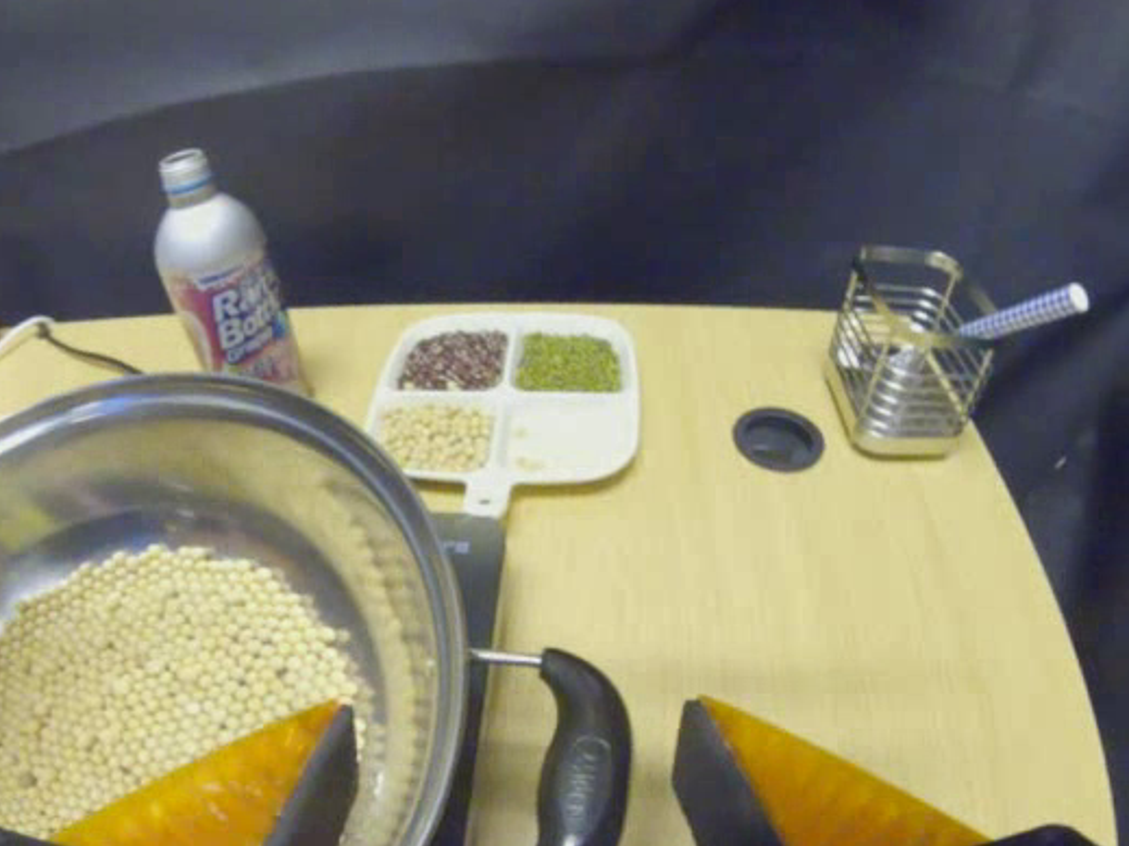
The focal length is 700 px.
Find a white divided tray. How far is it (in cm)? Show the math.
Pixel: (510, 401)
Edge pixels: (368, 414), (640, 414)
Apparent span = 640 - 368 = 272 px
True span ~ 15.9 cm
Distance from the camera = focal length * true span / apparent span = 700 * 15.9 / 272 = 40.9 cm
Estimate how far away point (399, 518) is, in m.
0.19
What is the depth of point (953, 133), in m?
0.43
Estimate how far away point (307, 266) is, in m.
0.60
